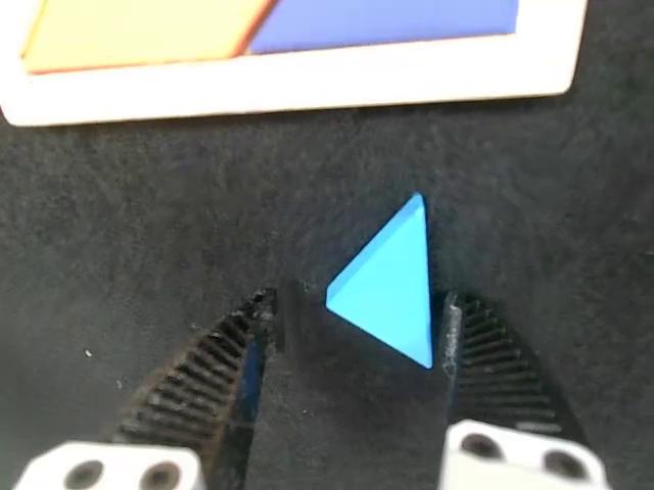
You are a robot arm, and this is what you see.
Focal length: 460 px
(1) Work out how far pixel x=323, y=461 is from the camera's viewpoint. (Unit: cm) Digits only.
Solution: 16.3
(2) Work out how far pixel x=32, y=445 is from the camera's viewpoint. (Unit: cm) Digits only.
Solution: 18.8
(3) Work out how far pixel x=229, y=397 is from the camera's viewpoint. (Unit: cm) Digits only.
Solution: 9.1
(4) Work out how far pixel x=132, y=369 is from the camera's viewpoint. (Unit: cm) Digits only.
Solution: 15.6
